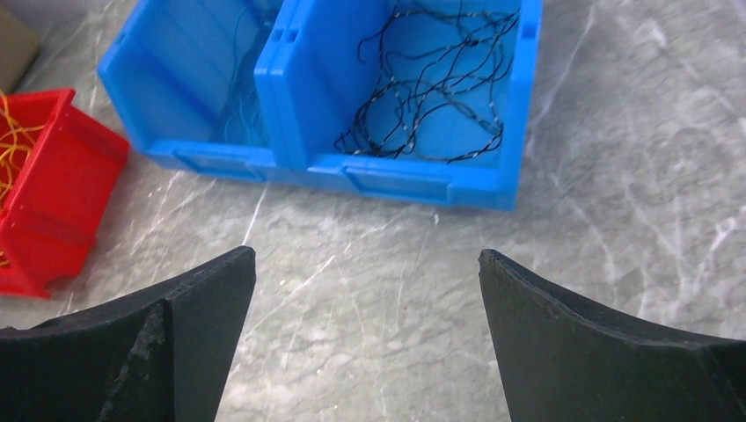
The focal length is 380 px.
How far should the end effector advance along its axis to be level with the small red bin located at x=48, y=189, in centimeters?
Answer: 13.8 centimeters
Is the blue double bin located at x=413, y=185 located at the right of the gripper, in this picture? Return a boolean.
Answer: true
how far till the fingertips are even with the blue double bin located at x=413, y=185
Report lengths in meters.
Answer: 0.094 meters
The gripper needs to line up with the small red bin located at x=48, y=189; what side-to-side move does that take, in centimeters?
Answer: left 27.7 centimeters
